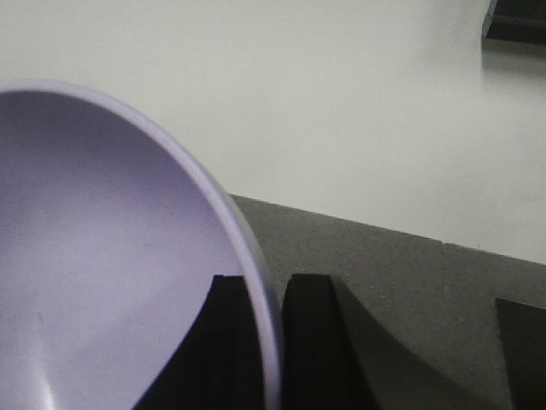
- What's the 3D distance the spot at (x=137, y=6) to the spot at (x=166, y=17)? (Unit: millimeters) Digits only.
= 48
- Need the camera-distance difference: the spot at (x=166, y=17) minus the spot at (x=541, y=59). (Unit: millimeters) Digits only.
= 118
- The spot at (x=137, y=6) — depth? (Unit: millimeters) Digits only.
= 642
- Find the real distance, not the image one, between the spot at (x=324, y=280) and the spot at (x=541, y=59). (Unit: millimeters) Digits only.
= 539
